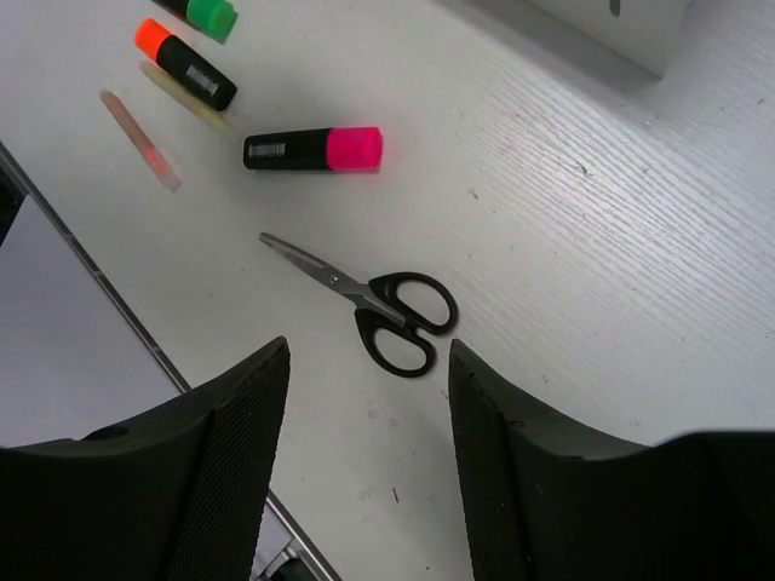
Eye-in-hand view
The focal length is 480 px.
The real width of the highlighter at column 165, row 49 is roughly 1 inch.
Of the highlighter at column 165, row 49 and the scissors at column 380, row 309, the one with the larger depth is the highlighter.
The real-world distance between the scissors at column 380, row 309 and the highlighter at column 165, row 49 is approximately 11 inches.
